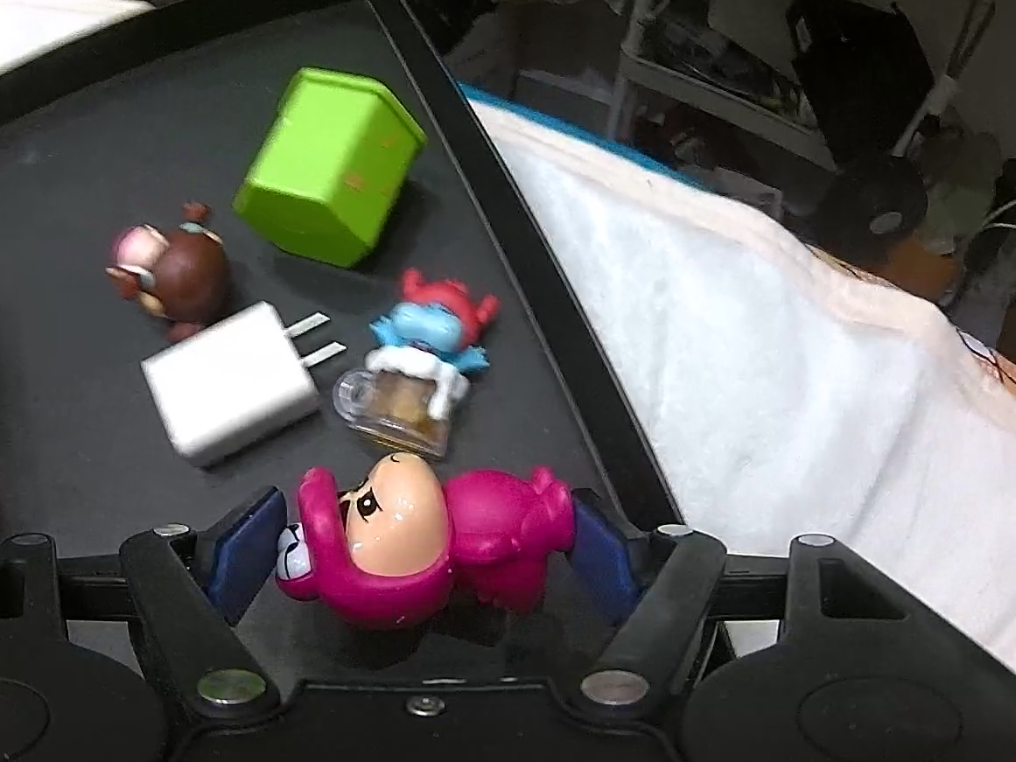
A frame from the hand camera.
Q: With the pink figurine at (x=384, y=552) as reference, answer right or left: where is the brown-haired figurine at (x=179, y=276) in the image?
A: Left
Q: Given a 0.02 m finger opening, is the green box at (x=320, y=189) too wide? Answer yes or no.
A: Yes
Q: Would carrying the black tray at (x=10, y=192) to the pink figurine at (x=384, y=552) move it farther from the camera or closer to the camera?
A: Closer
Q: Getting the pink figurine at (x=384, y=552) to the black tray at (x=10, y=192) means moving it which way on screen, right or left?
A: Left
